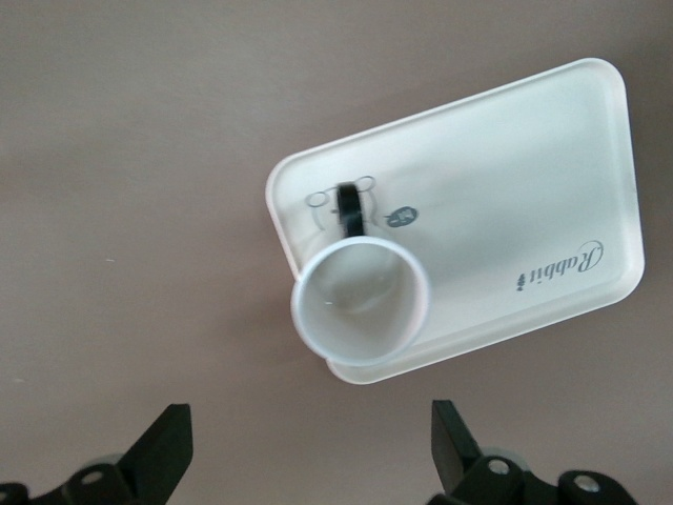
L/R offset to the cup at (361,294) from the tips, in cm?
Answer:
2.9 centimeters to the right
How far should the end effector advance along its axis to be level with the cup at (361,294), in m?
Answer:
0.207 meters
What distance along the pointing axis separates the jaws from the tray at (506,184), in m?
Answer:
0.198 meters
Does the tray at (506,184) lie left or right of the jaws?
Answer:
Right
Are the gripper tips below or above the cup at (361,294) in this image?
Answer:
Below
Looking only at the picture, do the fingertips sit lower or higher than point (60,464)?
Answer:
Higher
